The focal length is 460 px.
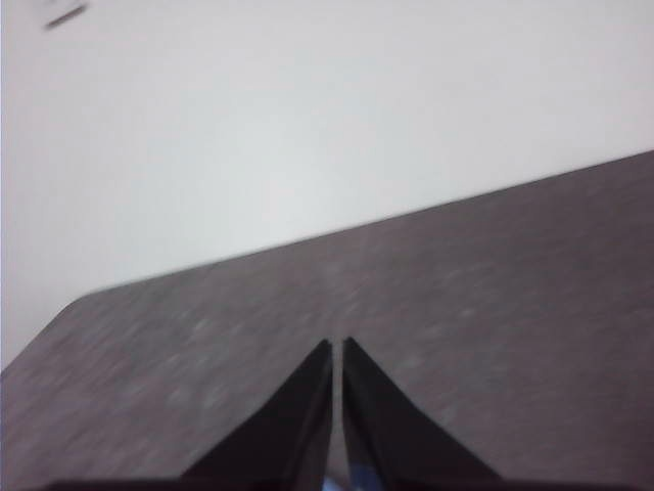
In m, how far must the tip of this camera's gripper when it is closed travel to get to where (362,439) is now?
0.036

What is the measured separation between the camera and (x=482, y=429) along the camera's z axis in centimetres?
39.6

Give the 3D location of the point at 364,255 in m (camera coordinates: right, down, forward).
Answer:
(0.044, 0.017, 0.702)

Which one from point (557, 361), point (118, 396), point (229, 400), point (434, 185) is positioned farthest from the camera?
point (434, 185)

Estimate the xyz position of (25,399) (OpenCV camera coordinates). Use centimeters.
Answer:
(-47.7, 23.8, 70.9)

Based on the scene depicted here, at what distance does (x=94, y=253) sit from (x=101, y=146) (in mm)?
241

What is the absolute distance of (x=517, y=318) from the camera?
1.592ft

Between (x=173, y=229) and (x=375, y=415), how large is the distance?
0.838 m

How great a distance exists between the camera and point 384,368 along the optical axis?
0.494 meters

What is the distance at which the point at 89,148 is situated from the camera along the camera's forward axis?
2.609ft

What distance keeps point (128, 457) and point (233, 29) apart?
0.569 m

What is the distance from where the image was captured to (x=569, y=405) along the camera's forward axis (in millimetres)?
386

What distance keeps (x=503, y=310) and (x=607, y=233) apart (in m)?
0.167

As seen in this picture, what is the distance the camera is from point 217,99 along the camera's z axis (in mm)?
714

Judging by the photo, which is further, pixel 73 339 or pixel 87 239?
pixel 87 239

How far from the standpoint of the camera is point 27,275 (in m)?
0.988

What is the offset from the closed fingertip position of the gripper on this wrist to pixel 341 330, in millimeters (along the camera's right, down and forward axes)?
(7, 78, 449)

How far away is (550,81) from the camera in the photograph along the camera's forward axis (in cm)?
62.4

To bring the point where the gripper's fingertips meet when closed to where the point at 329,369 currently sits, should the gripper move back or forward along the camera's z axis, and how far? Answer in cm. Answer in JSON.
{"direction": "back", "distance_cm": 1.8}

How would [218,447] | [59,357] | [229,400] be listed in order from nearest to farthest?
1. [218,447]
2. [229,400]
3. [59,357]

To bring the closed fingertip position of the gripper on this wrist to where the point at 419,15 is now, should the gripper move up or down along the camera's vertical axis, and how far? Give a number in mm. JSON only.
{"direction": "up", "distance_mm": 330}

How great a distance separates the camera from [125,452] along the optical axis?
0.534 metres

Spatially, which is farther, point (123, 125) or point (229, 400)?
point (123, 125)

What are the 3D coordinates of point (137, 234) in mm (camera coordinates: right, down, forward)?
(-376, -18, 879)

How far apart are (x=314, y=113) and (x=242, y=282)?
0.981 ft

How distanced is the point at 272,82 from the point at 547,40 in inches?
14.88
